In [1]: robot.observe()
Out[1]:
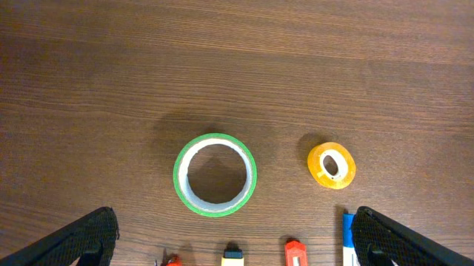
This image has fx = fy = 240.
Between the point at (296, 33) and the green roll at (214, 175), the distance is 23cm.
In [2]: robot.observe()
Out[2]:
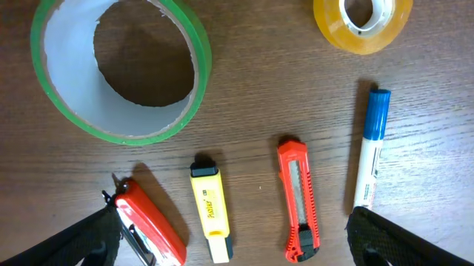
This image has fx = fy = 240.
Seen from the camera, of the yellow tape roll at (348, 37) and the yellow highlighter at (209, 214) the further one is the yellow highlighter.
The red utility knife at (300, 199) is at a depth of 22cm.
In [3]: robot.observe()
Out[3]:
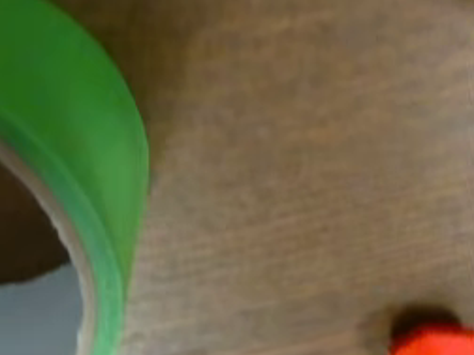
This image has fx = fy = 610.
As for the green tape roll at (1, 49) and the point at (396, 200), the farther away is the point at (396, 200).
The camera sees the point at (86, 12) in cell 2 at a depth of 14cm.
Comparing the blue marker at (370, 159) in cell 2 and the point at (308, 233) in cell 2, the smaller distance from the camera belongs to the blue marker at (370, 159) in cell 2.
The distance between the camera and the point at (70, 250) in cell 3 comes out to 9cm.
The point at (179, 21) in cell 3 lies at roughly 13cm from the camera.
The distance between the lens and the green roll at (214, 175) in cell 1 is 31cm.
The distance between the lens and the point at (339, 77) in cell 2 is 18cm.
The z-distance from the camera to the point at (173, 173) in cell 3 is 15cm.
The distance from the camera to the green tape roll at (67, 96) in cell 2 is 13cm.
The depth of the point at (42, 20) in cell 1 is 34cm.
